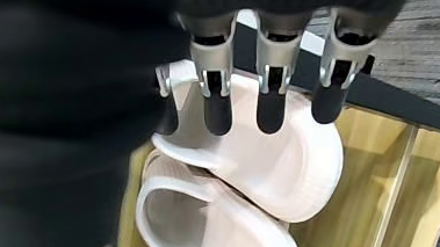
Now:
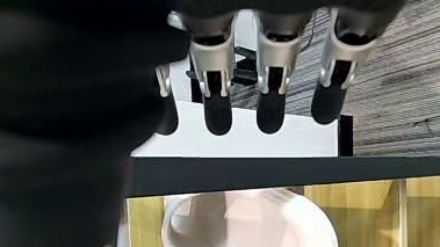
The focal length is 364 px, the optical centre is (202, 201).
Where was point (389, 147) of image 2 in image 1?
hidden
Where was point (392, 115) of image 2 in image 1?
[417, 65]
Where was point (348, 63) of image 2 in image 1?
on the gripper
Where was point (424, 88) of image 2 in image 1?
out of view
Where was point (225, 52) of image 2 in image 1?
on the gripper
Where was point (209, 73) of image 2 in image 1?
on the gripper
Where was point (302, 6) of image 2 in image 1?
on the gripper
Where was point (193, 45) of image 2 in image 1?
on the gripper
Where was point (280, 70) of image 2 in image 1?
on the gripper
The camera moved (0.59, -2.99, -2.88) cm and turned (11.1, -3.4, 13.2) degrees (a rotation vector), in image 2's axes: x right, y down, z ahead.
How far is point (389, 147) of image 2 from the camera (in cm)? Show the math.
In image 1: hidden, so can't triangulate
Depth ≈ 67.1 cm
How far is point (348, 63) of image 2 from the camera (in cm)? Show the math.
In image 1: it moves with the camera, so can't triangulate
Depth ≈ 13.9 cm
